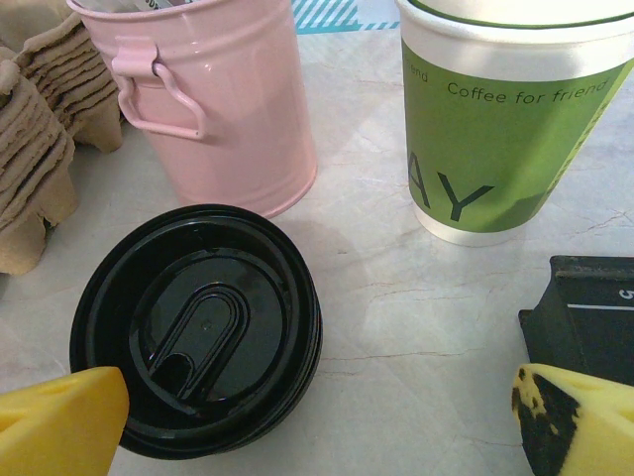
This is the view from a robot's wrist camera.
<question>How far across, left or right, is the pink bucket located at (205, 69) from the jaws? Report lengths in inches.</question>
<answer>1.7 inches to the left.</answer>
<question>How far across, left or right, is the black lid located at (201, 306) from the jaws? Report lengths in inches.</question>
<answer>1.8 inches to the left.</answer>
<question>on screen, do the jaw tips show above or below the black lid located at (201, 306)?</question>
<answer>Below.</answer>
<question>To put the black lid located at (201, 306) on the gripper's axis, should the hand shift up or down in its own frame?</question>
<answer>Down.</answer>
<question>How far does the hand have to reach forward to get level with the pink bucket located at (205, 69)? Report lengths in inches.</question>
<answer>Around 3.9 inches.</answer>
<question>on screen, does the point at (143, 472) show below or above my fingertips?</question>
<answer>Below.</answer>
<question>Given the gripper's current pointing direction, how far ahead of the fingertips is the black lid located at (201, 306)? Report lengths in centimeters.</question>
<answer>Around 6.2 centimeters.</answer>
